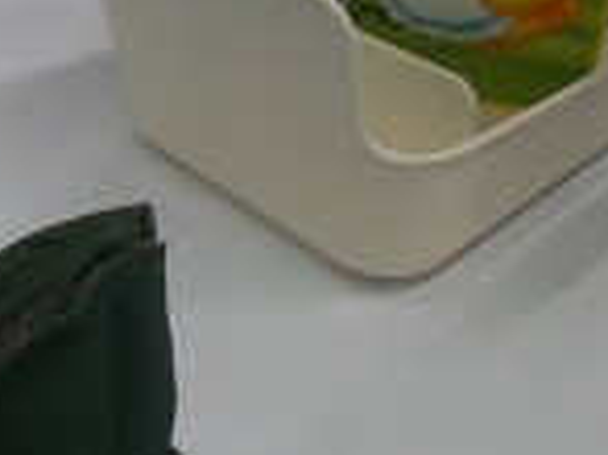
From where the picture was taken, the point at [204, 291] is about 268 millimeters away.
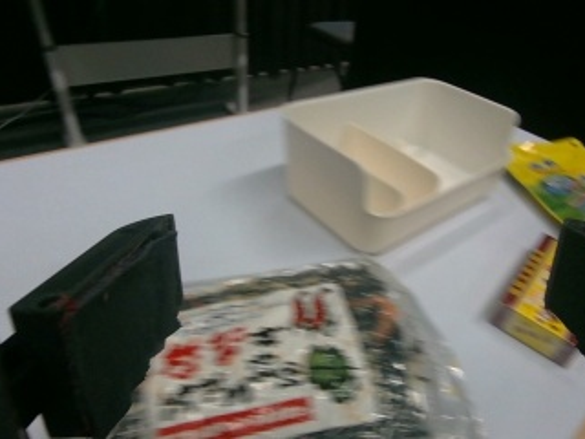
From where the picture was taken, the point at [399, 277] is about 332 millimeters away.
